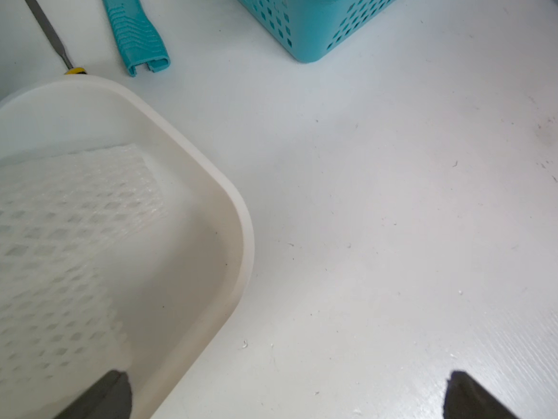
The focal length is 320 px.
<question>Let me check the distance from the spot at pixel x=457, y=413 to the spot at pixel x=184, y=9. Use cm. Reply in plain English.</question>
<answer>About 31.5 cm, straight-line.</answer>
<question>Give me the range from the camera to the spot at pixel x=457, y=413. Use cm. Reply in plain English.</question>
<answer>About 8.7 cm from the camera.</answer>
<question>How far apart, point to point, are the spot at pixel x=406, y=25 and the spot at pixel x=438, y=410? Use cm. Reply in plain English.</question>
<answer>Just about 29.1 cm.</answer>
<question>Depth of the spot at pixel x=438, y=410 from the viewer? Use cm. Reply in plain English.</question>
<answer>Maybe 20.5 cm.</answer>
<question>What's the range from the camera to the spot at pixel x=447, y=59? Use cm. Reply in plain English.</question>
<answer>Close to 28.1 cm.</answer>
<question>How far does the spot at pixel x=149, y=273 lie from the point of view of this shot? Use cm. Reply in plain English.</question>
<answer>Its depth is about 21.5 cm.</answer>
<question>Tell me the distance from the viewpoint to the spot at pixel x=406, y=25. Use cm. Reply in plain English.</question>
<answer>Maybe 28.9 cm.</answer>
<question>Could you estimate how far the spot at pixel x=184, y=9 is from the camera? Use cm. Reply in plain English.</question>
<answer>27.8 cm or so.</answer>
